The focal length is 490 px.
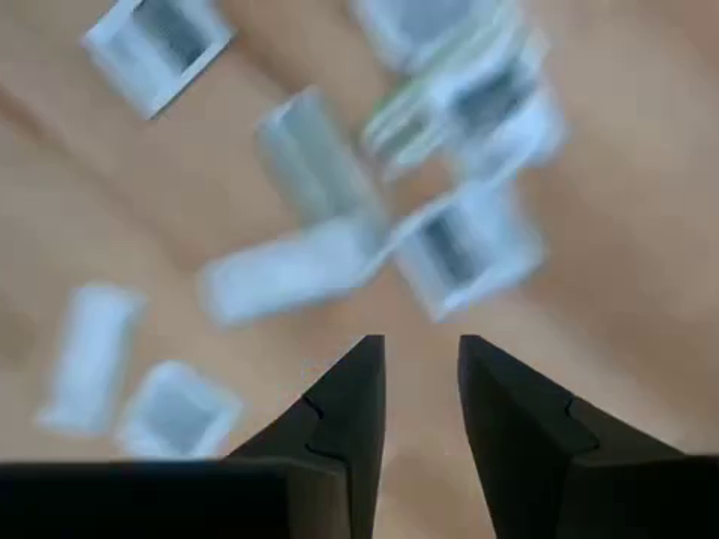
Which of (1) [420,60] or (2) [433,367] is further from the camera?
(2) [433,367]

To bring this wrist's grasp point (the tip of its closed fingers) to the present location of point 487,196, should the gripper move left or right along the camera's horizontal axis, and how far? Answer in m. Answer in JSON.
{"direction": "right", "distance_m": 0.046}

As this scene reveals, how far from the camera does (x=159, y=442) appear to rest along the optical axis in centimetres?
27.4

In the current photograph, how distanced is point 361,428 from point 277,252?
0.186 m

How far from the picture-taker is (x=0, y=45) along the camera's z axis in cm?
24.9

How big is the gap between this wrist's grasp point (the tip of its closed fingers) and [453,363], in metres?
0.144

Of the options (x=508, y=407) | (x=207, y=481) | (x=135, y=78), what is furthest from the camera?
(x=135, y=78)

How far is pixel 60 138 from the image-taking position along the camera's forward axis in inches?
9.99

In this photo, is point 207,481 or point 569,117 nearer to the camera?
point 207,481

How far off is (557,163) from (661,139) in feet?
0.156

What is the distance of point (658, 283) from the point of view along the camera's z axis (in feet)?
0.742

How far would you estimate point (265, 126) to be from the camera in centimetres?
23.8

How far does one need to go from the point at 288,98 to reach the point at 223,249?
82 millimetres

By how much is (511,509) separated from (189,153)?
22.4 centimetres

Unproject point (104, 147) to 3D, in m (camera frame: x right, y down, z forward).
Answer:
(-0.129, -0.062, 0.251)

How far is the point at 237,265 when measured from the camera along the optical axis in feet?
0.824

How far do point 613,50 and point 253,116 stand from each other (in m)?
0.169

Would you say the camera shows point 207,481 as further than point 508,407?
No

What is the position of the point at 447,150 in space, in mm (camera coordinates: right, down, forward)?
(42, -56, 228)

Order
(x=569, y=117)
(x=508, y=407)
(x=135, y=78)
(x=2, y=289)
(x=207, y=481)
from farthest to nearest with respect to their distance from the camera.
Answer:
(x=2, y=289) → (x=135, y=78) → (x=569, y=117) → (x=508, y=407) → (x=207, y=481)

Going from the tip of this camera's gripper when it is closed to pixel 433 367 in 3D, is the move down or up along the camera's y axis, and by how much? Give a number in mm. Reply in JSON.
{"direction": "down", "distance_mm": 32}

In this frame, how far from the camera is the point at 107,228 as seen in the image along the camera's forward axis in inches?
10.17

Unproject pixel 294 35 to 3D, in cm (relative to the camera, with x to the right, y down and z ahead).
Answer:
(-3.0, -11.1, 23.0)

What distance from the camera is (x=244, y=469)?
0.035 metres

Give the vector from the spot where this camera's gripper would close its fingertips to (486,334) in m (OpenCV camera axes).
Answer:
(0.048, 0.014, 0.132)

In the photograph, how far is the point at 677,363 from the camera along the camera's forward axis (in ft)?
0.758

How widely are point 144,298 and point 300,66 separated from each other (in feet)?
0.474
